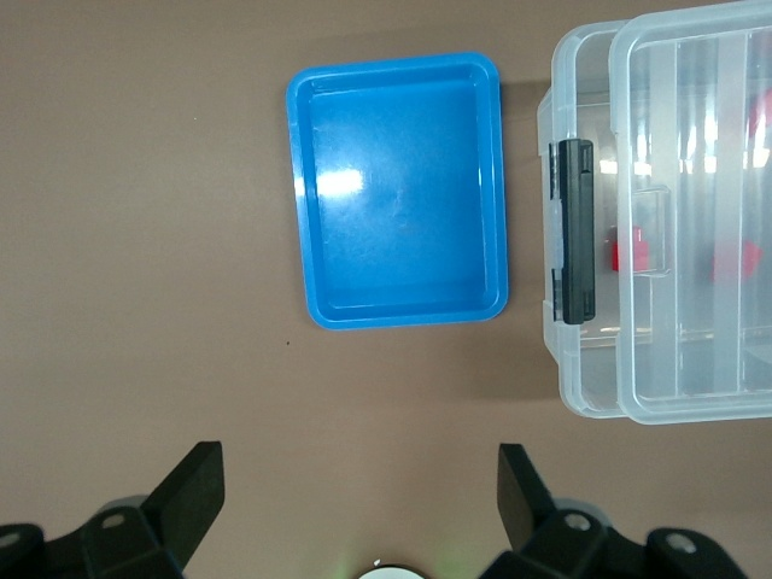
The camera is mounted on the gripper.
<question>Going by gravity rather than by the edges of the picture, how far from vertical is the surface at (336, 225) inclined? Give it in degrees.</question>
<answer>90 degrees.</answer>
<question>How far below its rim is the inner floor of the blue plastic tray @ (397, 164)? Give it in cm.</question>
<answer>3 centimeters.</answer>
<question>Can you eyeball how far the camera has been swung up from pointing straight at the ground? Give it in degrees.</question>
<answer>9 degrees.</answer>
